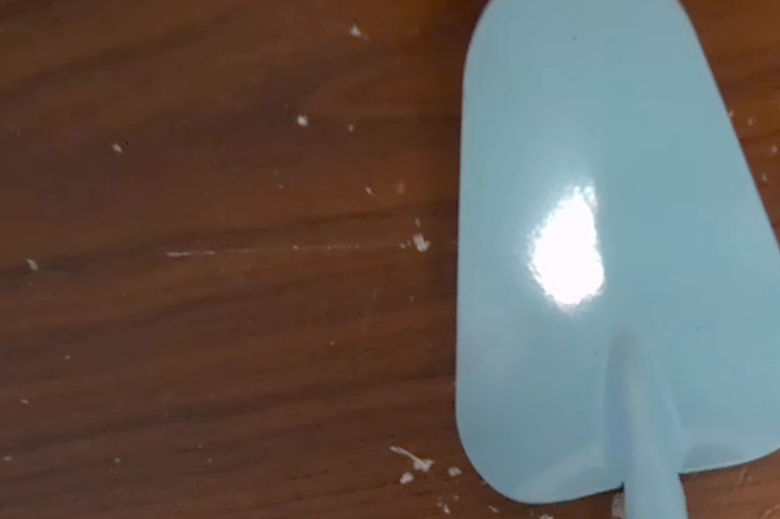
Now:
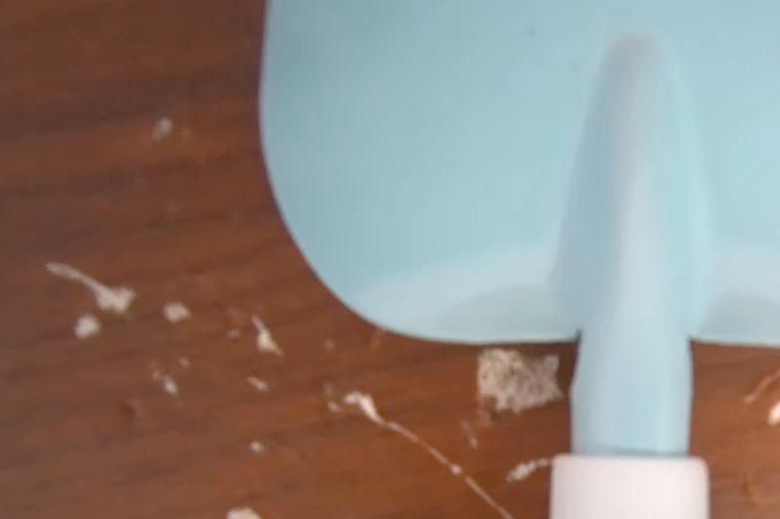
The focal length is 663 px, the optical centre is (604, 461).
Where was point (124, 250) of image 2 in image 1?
[432, 439]
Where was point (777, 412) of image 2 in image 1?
out of view
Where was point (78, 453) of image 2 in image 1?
out of view
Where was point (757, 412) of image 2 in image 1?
out of view
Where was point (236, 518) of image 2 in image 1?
out of view
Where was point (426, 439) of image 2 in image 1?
out of view
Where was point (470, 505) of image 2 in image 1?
out of view
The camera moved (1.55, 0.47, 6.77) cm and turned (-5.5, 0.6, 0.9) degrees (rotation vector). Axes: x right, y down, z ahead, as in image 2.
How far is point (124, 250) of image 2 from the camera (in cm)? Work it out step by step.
Match in image 1: (432, 439)
Lens distortion: small, but non-square pixels can throw off triangulation
Depth by eye: about 7.5 cm
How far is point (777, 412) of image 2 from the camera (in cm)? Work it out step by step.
Match in image 1: out of view, so can't triangulate
Depth by eye: about 8.2 cm
